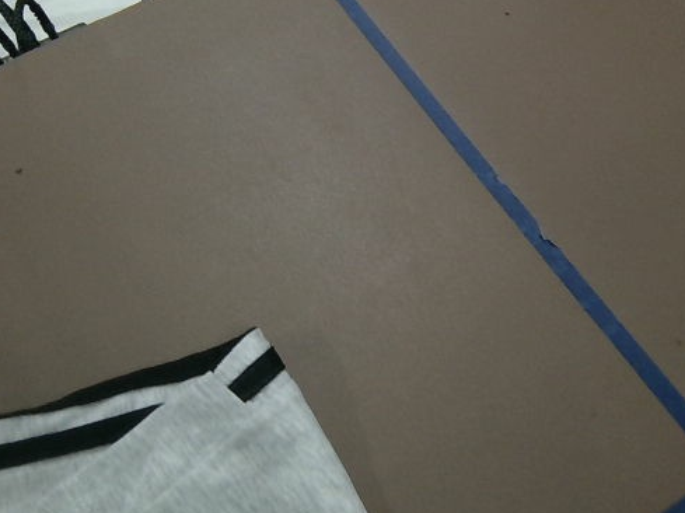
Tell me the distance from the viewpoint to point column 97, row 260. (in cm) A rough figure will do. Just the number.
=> 34
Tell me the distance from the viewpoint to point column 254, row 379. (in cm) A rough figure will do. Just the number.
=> 30
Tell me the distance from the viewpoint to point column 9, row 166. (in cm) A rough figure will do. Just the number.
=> 37
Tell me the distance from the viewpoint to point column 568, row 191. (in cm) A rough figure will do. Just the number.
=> 34
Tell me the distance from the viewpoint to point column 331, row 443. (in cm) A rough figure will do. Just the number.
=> 29
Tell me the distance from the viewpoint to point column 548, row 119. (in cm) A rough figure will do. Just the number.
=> 36
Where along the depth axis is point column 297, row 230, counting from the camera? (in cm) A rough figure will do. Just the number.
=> 34
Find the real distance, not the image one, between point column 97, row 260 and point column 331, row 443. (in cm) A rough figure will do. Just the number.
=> 15
